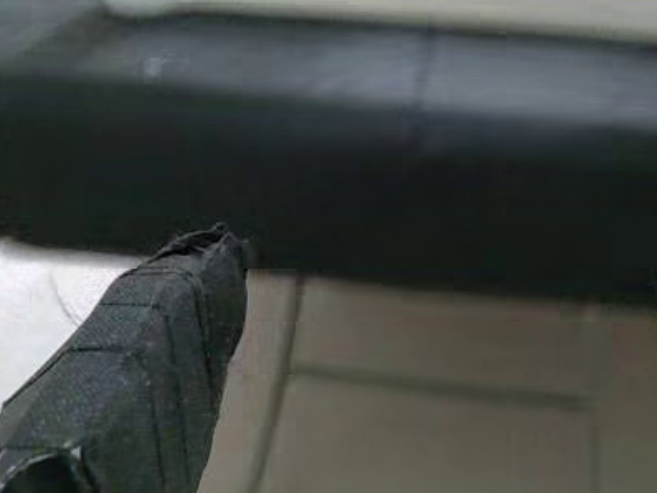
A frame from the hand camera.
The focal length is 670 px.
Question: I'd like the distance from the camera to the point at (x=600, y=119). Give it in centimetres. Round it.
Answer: 32

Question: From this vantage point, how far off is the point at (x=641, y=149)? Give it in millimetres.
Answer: 322

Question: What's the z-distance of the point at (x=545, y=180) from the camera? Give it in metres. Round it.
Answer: 0.34

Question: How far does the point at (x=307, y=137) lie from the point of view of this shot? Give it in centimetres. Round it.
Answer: 37

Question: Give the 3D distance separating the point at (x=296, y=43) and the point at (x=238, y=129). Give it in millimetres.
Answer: 61

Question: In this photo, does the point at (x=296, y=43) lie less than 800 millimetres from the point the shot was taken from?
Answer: Yes.

